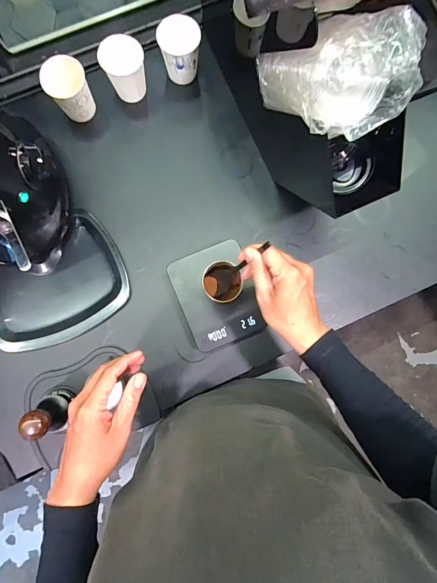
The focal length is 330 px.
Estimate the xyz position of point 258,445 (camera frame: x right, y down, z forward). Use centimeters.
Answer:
(4.0, 15.3, 32.6)

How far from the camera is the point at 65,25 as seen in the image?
59.4 centimetres

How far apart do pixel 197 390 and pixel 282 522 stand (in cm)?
34.7

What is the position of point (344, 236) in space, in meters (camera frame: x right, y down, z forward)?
(0.223, -0.099, 0.582)

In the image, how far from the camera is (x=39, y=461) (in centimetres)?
53.4

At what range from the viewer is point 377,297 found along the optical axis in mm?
577

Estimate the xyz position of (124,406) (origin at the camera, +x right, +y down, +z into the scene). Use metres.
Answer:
(-0.108, 0.133, 0.378)

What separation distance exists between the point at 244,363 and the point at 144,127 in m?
0.46

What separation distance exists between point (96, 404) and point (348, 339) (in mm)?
1341

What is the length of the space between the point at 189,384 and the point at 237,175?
375 mm

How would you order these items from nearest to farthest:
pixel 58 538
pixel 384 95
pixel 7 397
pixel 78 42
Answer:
pixel 58 538 < pixel 384 95 < pixel 7 397 < pixel 78 42

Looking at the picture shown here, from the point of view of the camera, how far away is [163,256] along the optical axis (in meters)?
0.57

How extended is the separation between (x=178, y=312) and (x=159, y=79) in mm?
426

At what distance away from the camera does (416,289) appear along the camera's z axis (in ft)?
1.89

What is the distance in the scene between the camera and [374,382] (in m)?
0.38

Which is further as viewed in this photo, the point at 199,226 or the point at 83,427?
the point at 199,226

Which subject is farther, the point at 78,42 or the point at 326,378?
the point at 78,42

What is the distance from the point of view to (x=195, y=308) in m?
0.53

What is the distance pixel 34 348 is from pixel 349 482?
511mm

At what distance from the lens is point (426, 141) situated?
605 mm

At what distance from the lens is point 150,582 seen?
21.6 centimetres

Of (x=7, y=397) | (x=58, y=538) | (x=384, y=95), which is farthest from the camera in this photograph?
(x=7, y=397)
